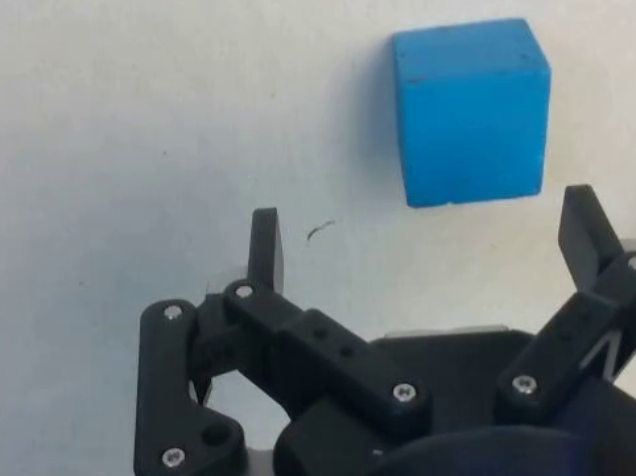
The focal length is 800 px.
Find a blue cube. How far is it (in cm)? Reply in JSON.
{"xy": [471, 112], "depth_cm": 27.8}
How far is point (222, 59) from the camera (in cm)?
31.9
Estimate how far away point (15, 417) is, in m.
0.446
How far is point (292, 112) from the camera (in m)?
0.332
